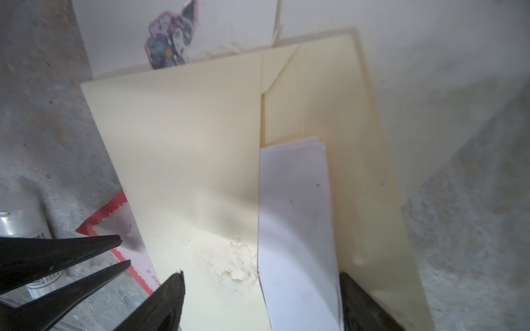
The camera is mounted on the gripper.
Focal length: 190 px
**Question:** Which way should the gripper move sideways to line up with the cream envelope @ (190, 143), left or right?
**Answer:** Left

**Question:** To line up sideways with the letter @ (296, 214), should the gripper move to the left or to the right?
**Answer:** Right

**Question:** Answer right or left: which side of the gripper is the pale yellow paper @ (195, 160) on in the image?
**Answer:** Left

**Question:** vertically in the picture, does the pale yellow paper @ (195, 160) go down or up to reach the letter @ (296, 214)?
**Answer:** Down

**Question:** To place the letter @ (296, 214) at the cream envelope @ (190, 143), would a person move it down or up in the picture?
**Answer:** Up

